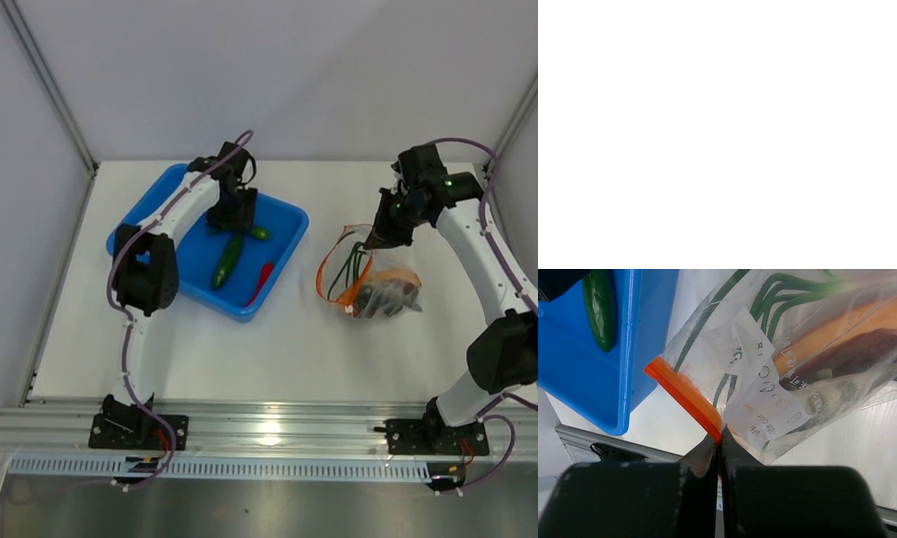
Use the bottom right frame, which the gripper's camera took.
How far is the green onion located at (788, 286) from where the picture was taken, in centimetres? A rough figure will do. 27
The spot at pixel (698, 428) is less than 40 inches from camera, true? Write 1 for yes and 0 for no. 1
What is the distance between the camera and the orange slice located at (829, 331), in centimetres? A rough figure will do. 27
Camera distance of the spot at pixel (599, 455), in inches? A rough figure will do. 25
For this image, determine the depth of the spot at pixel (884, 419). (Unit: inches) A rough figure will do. 12
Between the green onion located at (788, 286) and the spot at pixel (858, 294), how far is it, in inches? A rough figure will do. 3
